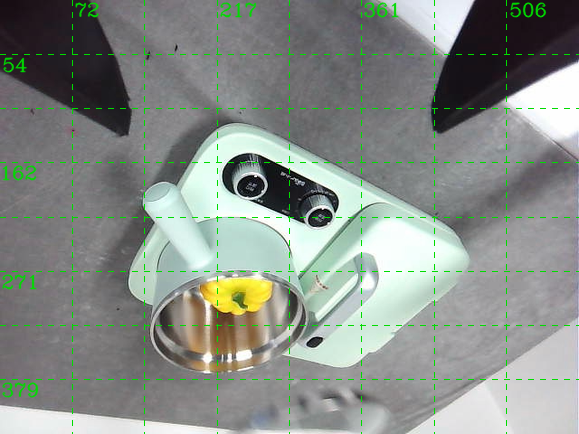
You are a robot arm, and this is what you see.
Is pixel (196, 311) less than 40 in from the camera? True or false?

true

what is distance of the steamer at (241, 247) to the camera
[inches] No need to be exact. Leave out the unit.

16

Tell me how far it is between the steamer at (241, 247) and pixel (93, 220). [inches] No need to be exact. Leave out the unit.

8

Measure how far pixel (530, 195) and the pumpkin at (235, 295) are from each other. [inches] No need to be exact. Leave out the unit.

17

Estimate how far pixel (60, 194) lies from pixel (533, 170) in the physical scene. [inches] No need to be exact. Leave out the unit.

23

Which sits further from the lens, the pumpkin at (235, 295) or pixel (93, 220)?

pixel (93, 220)

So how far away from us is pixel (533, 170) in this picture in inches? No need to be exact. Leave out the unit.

21

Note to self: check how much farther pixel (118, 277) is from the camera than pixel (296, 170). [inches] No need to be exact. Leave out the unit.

5

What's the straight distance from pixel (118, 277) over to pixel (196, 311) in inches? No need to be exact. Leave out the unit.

6

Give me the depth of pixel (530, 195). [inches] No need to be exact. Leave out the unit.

22

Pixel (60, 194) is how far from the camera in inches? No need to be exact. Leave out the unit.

17

